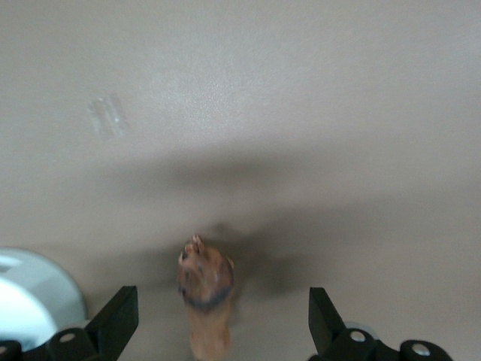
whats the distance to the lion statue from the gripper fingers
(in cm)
~1.1 centimeters

